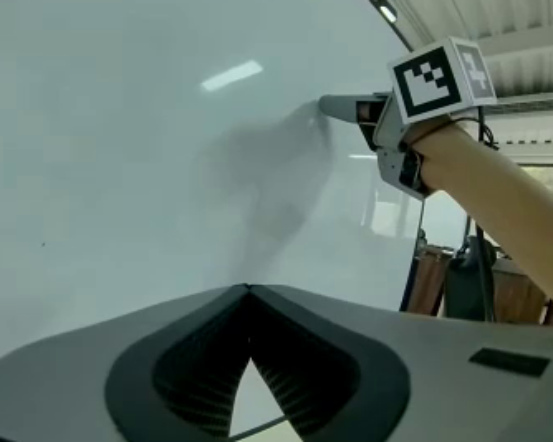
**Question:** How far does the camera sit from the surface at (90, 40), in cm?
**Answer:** 14.5 cm

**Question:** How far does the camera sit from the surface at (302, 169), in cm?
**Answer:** 34.4 cm

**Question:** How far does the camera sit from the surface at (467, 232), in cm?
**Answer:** 446.7 cm

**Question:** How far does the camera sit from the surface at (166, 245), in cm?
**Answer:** 24.2 cm

